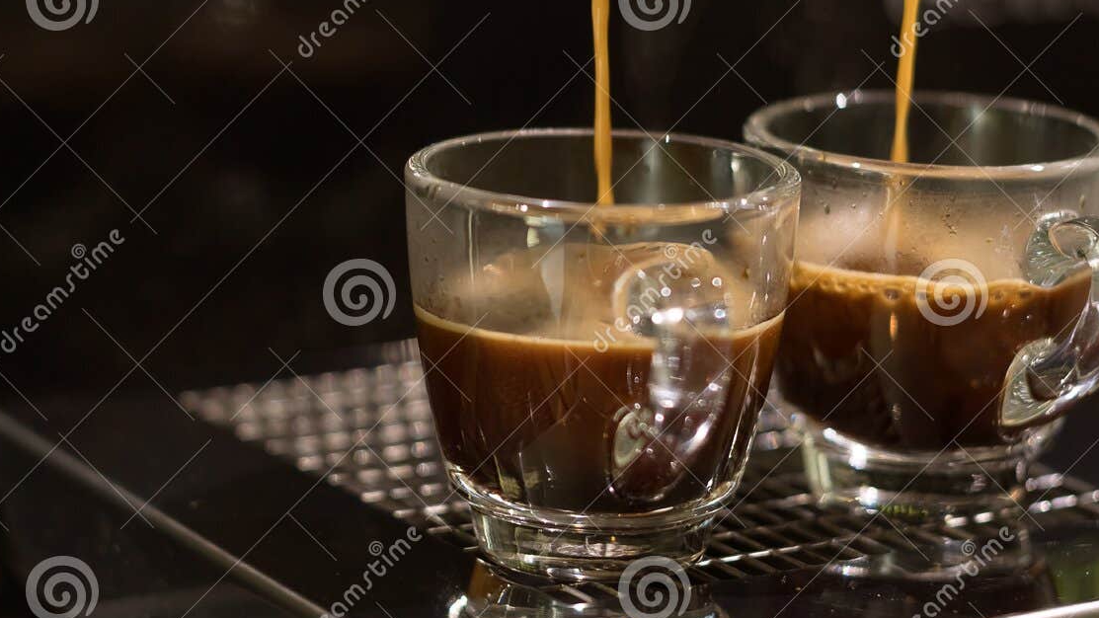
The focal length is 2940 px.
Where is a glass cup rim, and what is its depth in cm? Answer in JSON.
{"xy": [602, 210], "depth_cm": 44.9}
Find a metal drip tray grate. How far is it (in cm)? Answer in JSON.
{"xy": [420, 487], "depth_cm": 50.4}
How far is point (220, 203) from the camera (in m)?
0.54
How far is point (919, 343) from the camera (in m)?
0.49
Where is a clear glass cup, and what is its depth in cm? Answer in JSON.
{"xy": [598, 336], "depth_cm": 45.3}
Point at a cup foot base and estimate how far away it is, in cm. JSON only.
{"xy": [586, 539], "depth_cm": 46.5}
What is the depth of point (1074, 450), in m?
0.53
